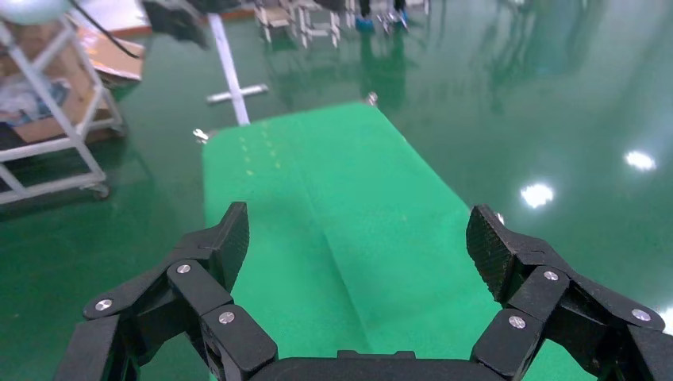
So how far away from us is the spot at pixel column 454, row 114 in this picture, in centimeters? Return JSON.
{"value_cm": 213.0}
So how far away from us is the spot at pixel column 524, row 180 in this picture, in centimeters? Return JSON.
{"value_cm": 164.7}
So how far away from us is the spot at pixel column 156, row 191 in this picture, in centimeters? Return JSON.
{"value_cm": 178.6}
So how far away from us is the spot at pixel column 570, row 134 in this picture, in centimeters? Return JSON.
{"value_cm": 184.0}
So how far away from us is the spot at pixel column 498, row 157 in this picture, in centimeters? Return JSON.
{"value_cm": 179.0}
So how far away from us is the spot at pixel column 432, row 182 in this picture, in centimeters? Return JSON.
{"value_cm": 88.1}
